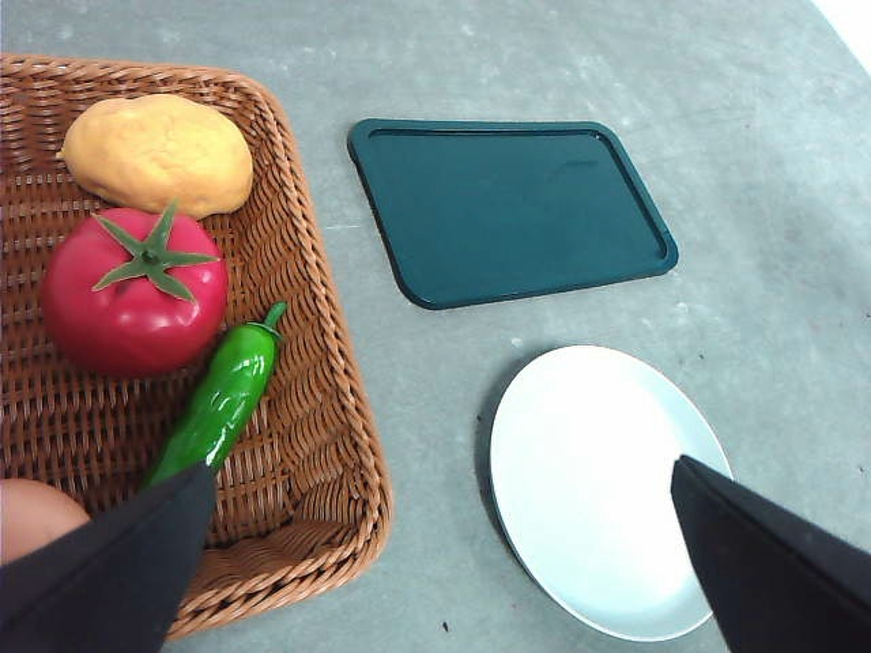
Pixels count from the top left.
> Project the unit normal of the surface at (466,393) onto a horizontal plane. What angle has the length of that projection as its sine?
approx. 0 degrees
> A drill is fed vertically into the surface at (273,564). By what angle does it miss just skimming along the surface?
approx. 22 degrees
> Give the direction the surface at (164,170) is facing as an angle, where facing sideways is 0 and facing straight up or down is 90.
approx. 40 degrees
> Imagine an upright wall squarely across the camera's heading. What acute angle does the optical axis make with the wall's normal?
approx. 54 degrees
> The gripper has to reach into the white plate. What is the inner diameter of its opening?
approx. 174 millimeters
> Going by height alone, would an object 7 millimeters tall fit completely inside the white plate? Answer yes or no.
yes
